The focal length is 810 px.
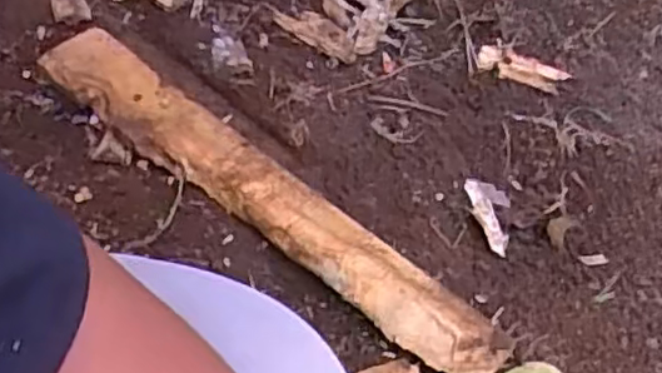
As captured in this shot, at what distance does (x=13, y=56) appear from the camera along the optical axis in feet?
2.480

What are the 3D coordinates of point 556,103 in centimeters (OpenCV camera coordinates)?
(22.0, -8.1, 77.1)

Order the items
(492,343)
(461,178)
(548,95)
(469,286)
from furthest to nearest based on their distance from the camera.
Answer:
1. (548,95)
2. (461,178)
3. (469,286)
4. (492,343)

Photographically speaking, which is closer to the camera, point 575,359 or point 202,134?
point 575,359

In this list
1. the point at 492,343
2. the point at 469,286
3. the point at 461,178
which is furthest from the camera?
the point at 461,178

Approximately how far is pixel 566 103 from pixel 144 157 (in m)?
0.399

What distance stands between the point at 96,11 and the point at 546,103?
0.438 meters

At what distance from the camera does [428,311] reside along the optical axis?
21.64 inches

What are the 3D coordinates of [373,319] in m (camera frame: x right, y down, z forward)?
(0.030, 0.092, 0.561)

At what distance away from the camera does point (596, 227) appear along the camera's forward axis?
66.9 cm

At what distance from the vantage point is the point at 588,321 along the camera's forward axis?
1.969ft

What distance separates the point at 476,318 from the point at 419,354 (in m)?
0.046

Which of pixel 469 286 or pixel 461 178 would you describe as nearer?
pixel 469 286

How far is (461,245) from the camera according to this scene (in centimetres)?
64.0

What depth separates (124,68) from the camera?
0.692m

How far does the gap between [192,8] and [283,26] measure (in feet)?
0.290

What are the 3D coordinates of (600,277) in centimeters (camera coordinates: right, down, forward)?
(21.6, 7.3, 63.3)

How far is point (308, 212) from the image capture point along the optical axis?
0.600 m

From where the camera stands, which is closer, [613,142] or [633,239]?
[633,239]

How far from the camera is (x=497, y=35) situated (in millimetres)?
795

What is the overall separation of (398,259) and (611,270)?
0.190 metres

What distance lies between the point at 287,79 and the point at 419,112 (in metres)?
0.122

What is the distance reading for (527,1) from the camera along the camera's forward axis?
2.761ft
